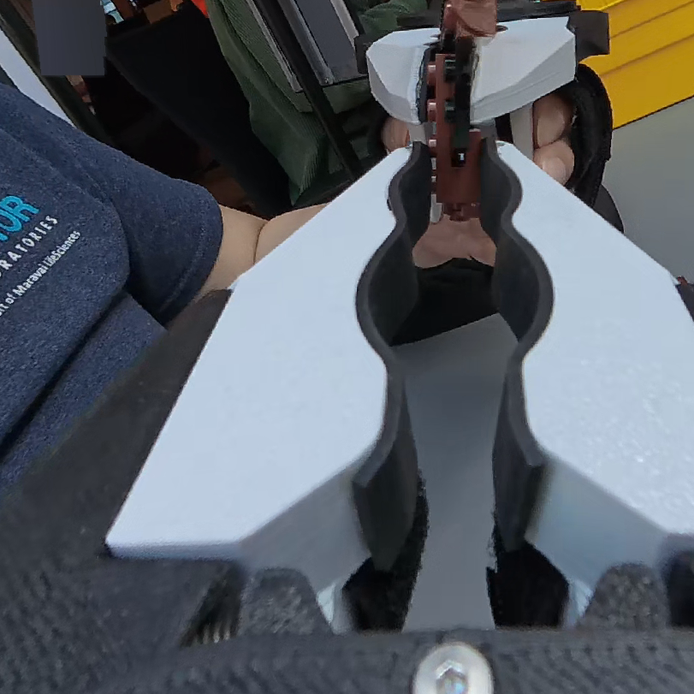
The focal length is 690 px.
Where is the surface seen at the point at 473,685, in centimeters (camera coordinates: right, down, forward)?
(1.0, 2.5, 5.7)

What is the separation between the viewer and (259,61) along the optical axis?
119.7 cm

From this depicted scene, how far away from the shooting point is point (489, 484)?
318 mm

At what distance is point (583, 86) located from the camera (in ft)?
0.81

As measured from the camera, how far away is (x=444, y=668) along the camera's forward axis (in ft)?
0.19

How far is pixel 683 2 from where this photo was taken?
444 mm

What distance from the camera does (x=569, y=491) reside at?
2.76 inches

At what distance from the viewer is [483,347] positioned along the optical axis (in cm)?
39.5

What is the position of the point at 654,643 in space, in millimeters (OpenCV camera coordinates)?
(24, 22, 55)

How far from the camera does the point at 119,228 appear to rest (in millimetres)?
390

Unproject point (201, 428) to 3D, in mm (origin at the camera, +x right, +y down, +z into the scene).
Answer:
(-15, 7, 82)

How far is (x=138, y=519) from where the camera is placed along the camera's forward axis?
7.5 centimetres
